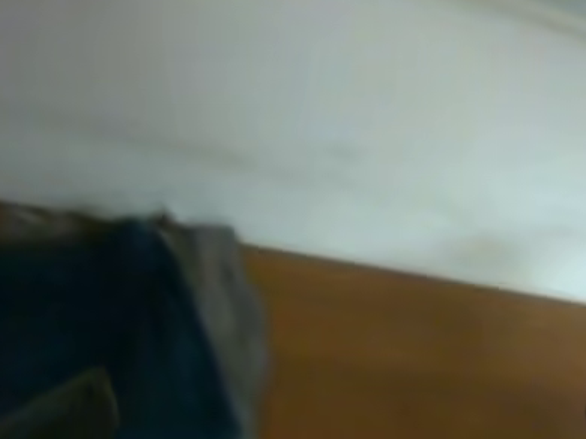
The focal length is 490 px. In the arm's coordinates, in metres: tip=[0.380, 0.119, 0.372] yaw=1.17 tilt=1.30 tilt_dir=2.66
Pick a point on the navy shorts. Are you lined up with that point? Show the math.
Navy shorts: at (24, 340)
Where the gripper would land, going straight down: below the picture
Gap right in the picture ≈ -0.188 m
Gap up in the picture ≈ 0.181 m
Picture right, in the arm's axes = (cos(yaw), sin(yaw)) = (cos(1.17), sin(1.17)) = (0.390, 0.921)
Picture up, in the arm's axes = (-sin(yaw), cos(yaw)) = (-0.921, 0.390)
Move = gap right × picture right + gap up × picture up = -0.188 × (0.390, 0.921) + 0.181 × (-0.921, 0.390) = (-0.240, -0.103) m
Target = tip + move = (0.380, 0.119) + (-0.240, -0.103) = (0.140, 0.016) m
Length of the move = √((-0.240)² + (-0.103)²) = 0.261 m
Lined up (within 0.02 m)? 0.261 ≥ 0.02, so no
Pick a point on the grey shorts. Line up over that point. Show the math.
Grey shorts: at (227, 322)
Where the gripper would land, going straight down: below the picture
Gap right in the picture ≈ -0.029 m
Gap up in the picture ≈ 0.258 m
Picture right, in the arm's axes = (cos(yaw), sin(yaw)) = (cos(1.17), sin(1.17)) = (0.390, 0.921)
Picture up, in the arm's axes = (-sin(yaw), cos(yaw)) = (-0.921, 0.390)
Move = gap right × picture right + gap up × picture up = -0.029 × (0.390, 0.921) + 0.258 × (-0.921, 0.390) = (-0.249, 0.074) m
Target = tip + move = (0.380, 0.119) + (-0.249, 0.074) = (0.131, 0.193) m
Length of the move = √((-0.249)² + 0.074²) = 0.260 m
Lined up to begin with (within 0.02 m)? 0.260 ≥ 0.02, so no
